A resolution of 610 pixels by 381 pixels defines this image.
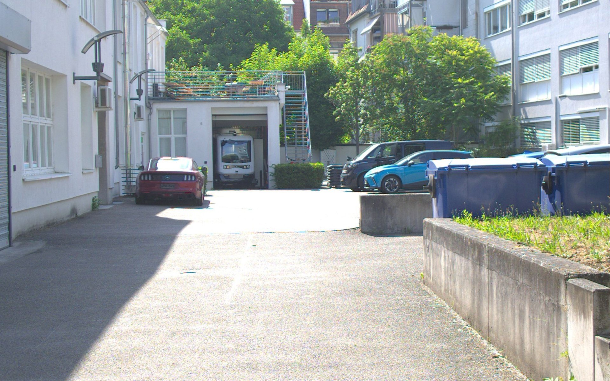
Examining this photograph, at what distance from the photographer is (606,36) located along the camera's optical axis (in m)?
44.6

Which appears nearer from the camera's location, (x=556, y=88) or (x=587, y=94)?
(x=587, y=94)

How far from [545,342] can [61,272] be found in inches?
353

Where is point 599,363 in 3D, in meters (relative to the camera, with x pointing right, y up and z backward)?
(1.54, -0.91, -5.67)

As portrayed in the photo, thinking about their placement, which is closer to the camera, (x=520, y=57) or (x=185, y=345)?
(x=185, y=345)

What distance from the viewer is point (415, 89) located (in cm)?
5369

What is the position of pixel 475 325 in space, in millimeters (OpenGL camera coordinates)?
(1460, -1169, -9220)

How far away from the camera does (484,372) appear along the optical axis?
7.64 meters

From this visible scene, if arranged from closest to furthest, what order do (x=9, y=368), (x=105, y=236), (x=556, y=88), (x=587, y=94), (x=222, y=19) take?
(x=9, y=368), (x=105, y=236), (x=587, y=94), (x=556, y=88), (x=222, y=19)

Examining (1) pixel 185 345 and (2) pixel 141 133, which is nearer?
(1) pixel 185 345

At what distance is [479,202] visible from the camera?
11.7m

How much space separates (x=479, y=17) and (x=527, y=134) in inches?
376

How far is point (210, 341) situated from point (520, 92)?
48.1 metres

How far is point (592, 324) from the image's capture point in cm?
586

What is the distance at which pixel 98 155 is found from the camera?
89.5 feet

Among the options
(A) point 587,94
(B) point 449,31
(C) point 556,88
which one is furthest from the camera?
(B) point 449,31

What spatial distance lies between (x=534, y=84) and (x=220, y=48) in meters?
27.6

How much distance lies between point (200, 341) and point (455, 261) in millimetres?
2593

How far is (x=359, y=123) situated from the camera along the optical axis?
5446 cm

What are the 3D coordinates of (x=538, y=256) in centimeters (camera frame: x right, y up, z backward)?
(171, -50, -790)

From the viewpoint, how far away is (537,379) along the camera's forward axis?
7.13 metres

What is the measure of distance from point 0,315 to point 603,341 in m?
6.62

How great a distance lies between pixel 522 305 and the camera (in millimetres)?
7455
